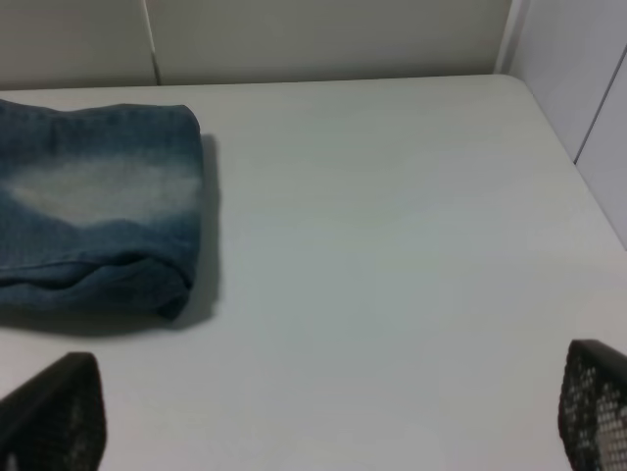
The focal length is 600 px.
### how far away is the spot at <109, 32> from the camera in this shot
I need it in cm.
Around 67.1 centimeters

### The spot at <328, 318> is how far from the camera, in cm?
Around 45.9 centimeters

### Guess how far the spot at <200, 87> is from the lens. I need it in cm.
Around 68.7 centimeters

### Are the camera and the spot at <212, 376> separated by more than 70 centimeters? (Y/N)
N

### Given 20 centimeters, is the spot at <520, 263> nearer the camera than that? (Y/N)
N

